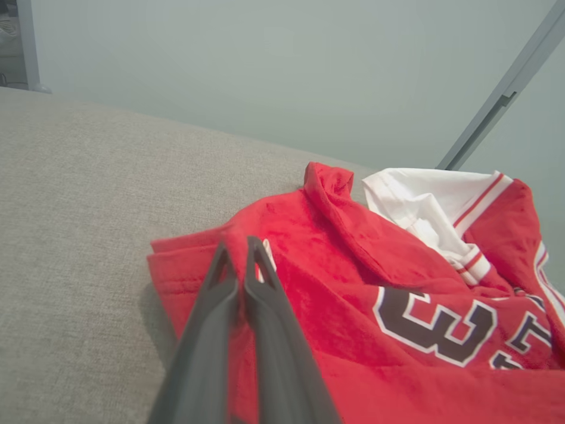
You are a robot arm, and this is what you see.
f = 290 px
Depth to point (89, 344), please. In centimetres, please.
Point (89, 344) sits about 12.9 centimetres away.
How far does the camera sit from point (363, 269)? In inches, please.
Close to 8.4 inches.
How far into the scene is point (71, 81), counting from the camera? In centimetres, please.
Roughly 55.6 centimetres from the viewpoint.
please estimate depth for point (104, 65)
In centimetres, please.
It's roughly 54.6 centimetres from the lens.
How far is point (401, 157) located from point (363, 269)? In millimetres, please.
The distance is about 636 millimetres.
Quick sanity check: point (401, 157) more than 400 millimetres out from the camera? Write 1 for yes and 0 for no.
1
